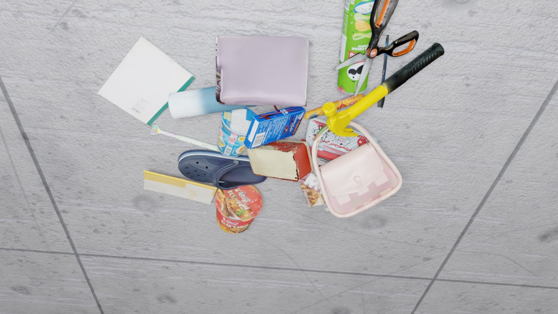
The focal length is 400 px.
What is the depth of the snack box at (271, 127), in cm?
97.3
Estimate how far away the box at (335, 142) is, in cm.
104.5
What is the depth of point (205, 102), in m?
0.918
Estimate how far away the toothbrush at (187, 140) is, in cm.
107.5
